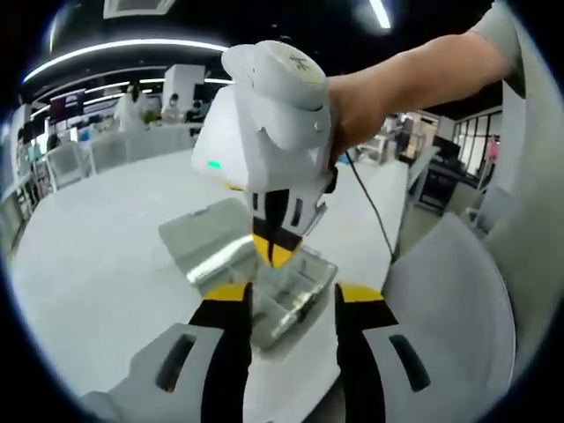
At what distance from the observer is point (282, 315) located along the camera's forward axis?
0.186 meters

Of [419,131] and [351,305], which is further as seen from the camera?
[419,131]

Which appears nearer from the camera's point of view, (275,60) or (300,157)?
(275,60)

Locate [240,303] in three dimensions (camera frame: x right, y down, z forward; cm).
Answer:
(-2.4, 4.9, 8.0)

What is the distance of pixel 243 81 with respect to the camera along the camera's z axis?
6.1 cm

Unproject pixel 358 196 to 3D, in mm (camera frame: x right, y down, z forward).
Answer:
(240, -26, 621)

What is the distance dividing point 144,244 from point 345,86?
41.8cm

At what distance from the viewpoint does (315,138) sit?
7.2 centimetres

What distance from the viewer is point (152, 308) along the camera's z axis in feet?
0.607

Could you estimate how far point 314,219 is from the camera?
0.498 ft

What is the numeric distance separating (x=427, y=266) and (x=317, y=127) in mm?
295

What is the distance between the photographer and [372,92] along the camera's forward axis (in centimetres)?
11.5

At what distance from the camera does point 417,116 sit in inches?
142.76

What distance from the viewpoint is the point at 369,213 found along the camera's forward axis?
1.708 ft

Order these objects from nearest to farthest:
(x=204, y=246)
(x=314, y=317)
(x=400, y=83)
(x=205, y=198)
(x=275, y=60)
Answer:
(x=275, y=60) < (x=400, y=83) < (x=314, y=317) < (x=204, y=246) < (x=205, y=198)

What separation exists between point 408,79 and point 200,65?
5.257 metres

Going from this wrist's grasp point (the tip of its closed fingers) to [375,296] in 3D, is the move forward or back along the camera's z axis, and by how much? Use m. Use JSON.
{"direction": "back", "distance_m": 0.043}

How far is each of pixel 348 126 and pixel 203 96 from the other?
12.579 ft

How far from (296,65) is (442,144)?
3706mm

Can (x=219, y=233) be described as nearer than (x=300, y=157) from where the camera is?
No

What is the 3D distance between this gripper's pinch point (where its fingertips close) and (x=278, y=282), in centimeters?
17.0

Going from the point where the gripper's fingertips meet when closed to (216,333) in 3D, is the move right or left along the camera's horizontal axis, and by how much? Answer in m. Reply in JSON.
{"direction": "left", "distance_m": 0.026}

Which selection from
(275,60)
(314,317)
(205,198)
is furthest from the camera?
(205,198)

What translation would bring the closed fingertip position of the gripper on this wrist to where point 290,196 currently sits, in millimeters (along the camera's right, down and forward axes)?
(3, -57, 28)

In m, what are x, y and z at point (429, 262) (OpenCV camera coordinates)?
(0.227, 0.094, 0.229)

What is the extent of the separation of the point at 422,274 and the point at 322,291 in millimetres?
169

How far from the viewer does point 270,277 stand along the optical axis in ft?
0.937
